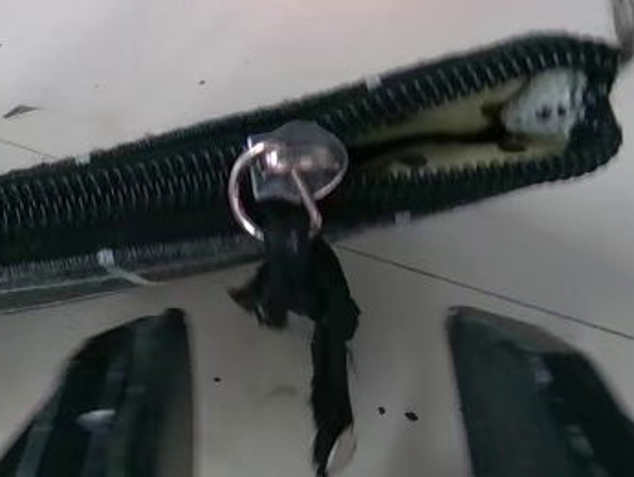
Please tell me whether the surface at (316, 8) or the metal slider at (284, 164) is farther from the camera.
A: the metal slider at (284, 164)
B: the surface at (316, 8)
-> B: the surface at (316, 8)
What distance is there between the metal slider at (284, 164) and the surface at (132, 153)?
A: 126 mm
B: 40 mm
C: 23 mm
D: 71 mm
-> C: 23 mm
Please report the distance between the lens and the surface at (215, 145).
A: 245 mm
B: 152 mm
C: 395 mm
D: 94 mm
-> D: 94 mm
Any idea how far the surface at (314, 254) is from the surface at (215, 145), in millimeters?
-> 19 mm
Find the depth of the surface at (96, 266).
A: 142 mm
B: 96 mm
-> B: 96 mm
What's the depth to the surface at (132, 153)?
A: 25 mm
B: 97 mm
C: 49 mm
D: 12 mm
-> B: 97 mm
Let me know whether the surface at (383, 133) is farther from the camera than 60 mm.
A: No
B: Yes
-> B: Yes
